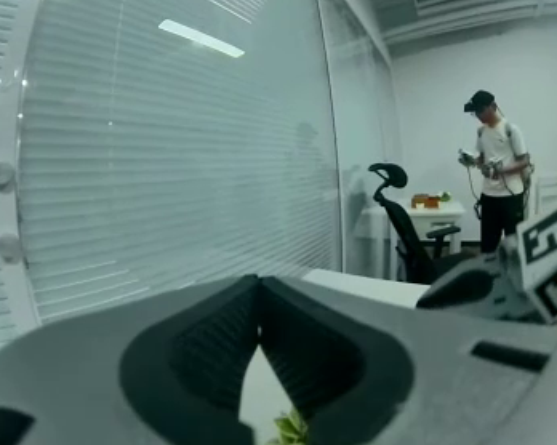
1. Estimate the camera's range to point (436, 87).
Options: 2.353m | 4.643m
2.353m
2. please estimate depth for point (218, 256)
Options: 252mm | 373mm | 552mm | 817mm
552mm
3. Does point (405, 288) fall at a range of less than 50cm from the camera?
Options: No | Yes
No
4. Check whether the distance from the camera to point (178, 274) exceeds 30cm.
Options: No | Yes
Yes
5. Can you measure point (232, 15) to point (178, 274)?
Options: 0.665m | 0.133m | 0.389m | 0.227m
0.665m
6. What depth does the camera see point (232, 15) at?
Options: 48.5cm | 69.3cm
48.5cm
